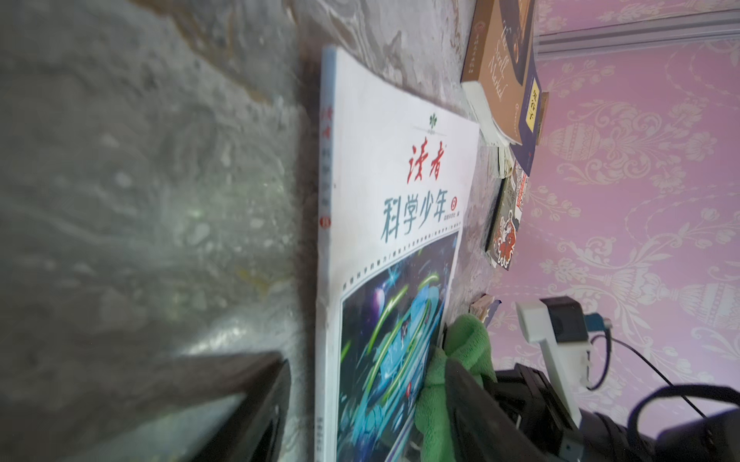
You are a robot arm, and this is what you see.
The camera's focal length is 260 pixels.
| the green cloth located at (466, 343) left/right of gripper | right |
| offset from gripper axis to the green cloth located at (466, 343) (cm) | right by 9.9; down by 12.6 |
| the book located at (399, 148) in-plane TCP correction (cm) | right by 1.6; up by 6.3 |
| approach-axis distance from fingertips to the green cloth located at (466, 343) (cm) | 11.9 |
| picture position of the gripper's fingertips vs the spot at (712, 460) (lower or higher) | higher |
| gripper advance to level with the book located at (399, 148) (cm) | 6.9 |
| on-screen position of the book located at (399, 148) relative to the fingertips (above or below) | above |
